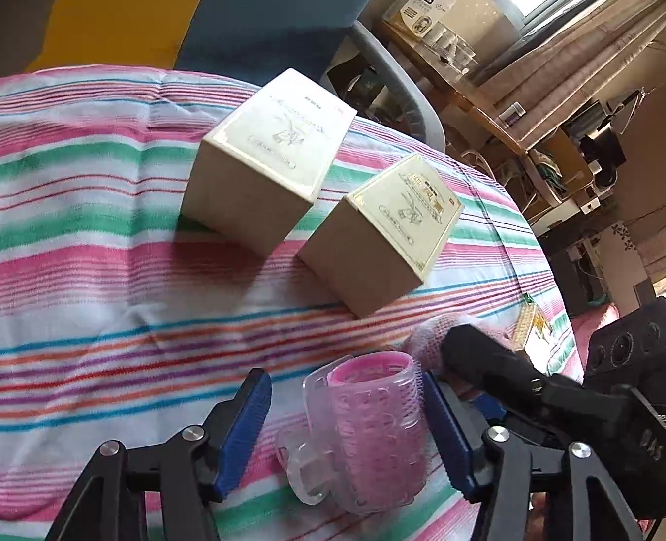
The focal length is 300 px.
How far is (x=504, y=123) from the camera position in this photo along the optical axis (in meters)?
0.855

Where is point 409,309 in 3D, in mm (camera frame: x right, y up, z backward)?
(48, -24, -187)

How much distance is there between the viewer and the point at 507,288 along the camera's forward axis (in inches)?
11.12

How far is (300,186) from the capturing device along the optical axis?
0.113 meters

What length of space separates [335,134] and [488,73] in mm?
1415

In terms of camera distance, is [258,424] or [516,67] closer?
[258,424]

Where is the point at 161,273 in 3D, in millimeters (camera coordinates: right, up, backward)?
(-74, 0, -116)

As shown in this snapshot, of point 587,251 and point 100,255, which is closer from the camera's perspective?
point 100,255

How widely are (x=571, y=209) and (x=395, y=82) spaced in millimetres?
1845

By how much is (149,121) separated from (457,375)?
213mm

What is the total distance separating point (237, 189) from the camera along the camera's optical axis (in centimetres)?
11.3

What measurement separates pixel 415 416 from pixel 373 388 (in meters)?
0.021

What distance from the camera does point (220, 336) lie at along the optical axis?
0.118 metres

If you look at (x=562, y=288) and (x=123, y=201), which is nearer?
(x=123, y=201)

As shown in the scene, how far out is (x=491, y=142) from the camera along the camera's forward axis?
3.100ft

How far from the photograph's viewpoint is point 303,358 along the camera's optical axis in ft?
0.442

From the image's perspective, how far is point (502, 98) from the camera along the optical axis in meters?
1.059

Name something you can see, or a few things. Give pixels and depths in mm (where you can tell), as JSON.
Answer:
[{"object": "striped cloth", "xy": [80, 254]}, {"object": "pink cup", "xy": [370, 429], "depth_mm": 93}]
